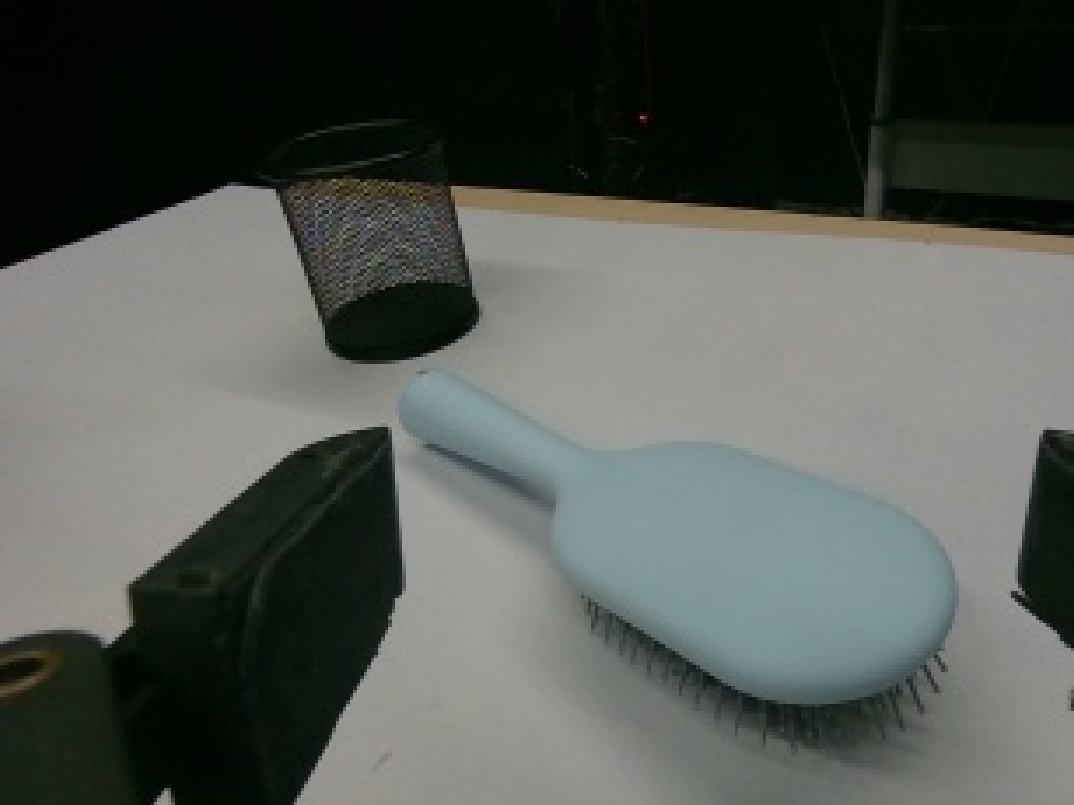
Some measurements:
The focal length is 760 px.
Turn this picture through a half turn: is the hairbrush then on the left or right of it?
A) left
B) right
A
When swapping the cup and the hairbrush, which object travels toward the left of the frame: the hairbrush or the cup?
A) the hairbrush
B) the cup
A
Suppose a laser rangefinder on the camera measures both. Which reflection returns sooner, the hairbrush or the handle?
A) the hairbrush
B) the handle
A
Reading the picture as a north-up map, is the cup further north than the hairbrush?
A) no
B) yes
B
